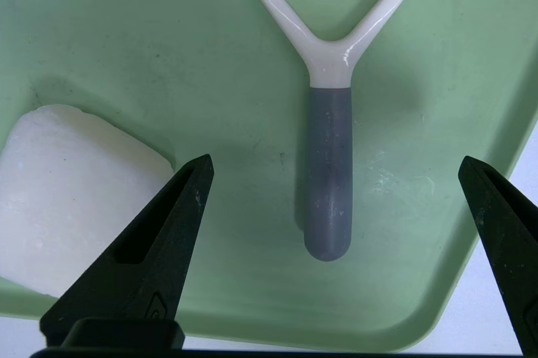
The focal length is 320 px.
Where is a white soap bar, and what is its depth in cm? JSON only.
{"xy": [79, 175], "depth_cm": 12.7}
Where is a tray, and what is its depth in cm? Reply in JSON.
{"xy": [183, 68], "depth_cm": 13.8}
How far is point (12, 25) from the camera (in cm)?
12.9
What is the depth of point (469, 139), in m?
0.16
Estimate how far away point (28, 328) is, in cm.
19.6
